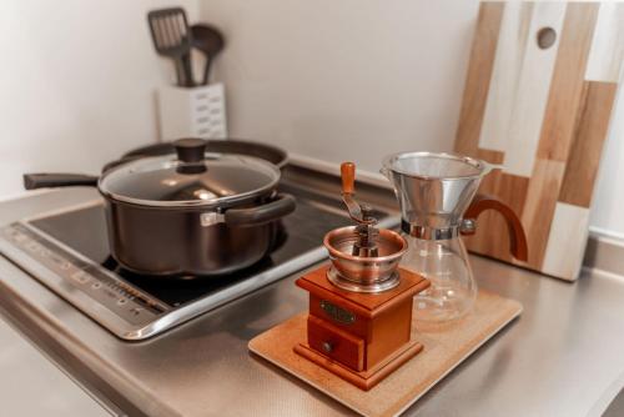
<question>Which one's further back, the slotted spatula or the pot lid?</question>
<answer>the slotted spatula</answer>
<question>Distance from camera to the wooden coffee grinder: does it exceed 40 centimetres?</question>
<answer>yes</answer>
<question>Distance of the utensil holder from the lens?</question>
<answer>around 152 centimetres</answer>
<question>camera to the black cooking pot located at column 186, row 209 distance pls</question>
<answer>around 105 centimetres</answer>
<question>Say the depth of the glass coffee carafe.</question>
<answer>around 103 centimetres</answer>
